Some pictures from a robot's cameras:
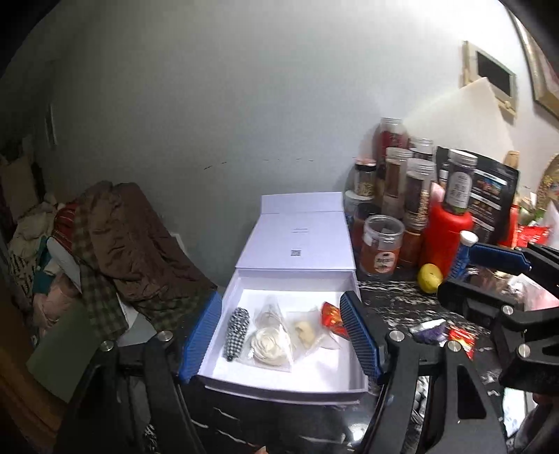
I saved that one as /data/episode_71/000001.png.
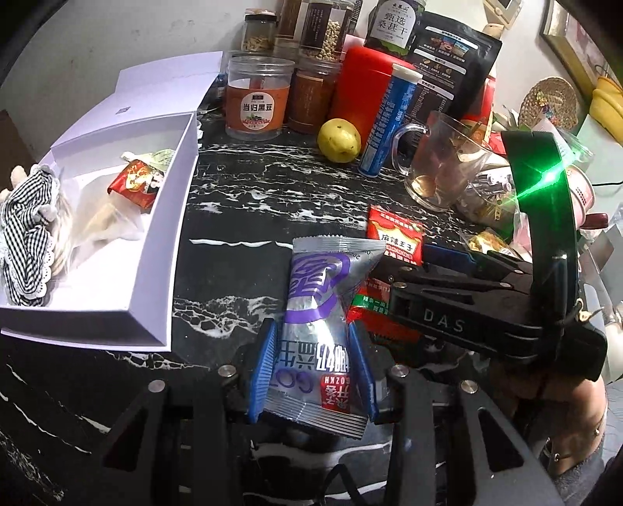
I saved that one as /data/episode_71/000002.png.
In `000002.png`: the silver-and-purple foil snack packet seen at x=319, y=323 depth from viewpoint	10 cm
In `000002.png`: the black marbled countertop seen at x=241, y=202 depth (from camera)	21 cm
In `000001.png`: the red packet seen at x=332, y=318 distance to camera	30 cm
